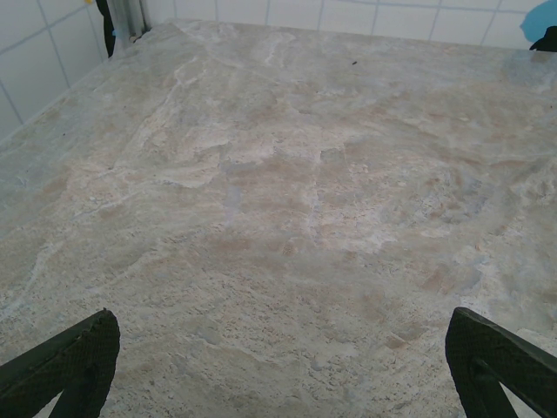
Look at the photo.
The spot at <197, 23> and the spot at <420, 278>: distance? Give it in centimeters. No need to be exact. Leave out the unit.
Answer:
44
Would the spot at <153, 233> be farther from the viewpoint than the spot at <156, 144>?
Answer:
no
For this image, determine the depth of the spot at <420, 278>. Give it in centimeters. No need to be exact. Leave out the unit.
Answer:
18
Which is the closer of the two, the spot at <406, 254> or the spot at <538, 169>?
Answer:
spot at <406, 254>
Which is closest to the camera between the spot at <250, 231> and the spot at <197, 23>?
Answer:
spot at <250, 231>
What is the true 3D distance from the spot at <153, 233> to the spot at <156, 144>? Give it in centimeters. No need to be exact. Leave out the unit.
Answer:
9
